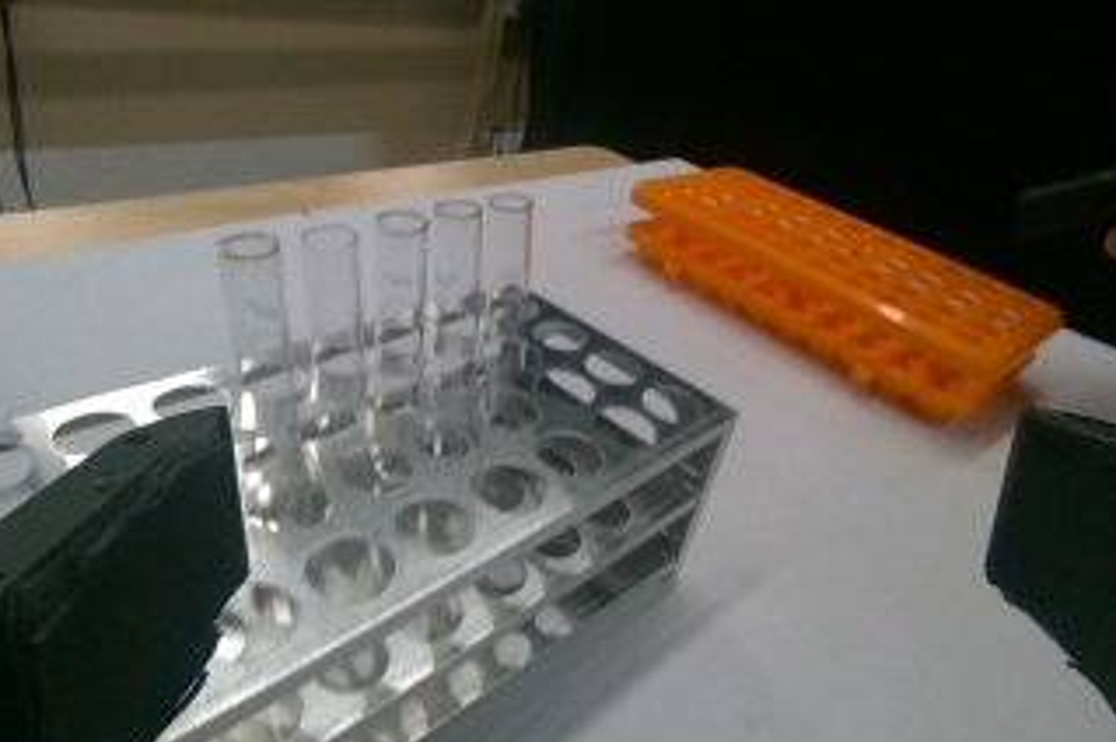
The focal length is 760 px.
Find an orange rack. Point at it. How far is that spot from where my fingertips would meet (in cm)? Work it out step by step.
Where the fingertips would meet: pixel (602, 433), depth ≈ 11.2 cm
Orange rack: pixel (928, 330), depth ≈ 38.3 cm
Ahead = object depth - fingertip depth = 38.3 - 11.2 = 27.1 cm
Right of the fingertips ≈ 18.9 cm
Down from the fingertips ≈ -4.7 cm
Straight-line distance = √(ahead² + right² + down²) = √(27.1² + 18.9² + (-4.7)²) = 33.4 cm
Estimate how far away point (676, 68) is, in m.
1.44
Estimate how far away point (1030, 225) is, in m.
0.40
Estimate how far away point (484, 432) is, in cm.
20.6
